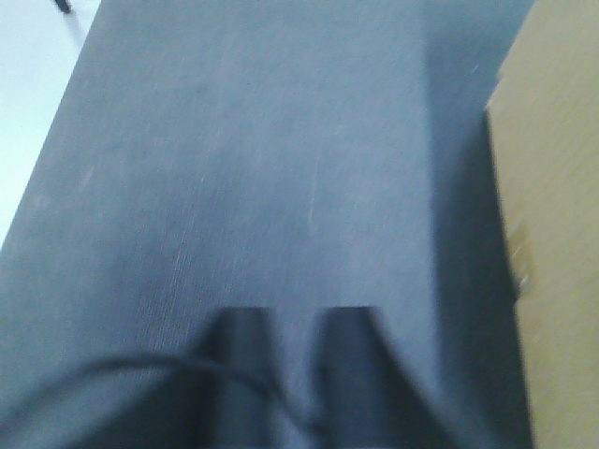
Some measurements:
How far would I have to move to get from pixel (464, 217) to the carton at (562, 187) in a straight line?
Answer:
Approximately 9.9 cm
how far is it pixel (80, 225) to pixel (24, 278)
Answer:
Approximately 5.6 cm
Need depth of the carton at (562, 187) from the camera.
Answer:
Approximately 27.1 cm
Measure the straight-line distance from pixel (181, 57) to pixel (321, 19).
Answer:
Approximately 14.5 cm
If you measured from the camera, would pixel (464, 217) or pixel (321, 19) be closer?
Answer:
Pixel (464, 217)
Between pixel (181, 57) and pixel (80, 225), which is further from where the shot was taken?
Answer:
Pixel (181, 57)
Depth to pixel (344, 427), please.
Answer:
Approximately 7.0 cm
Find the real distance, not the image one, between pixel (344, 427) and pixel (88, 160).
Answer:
Approximately 38.9 cm
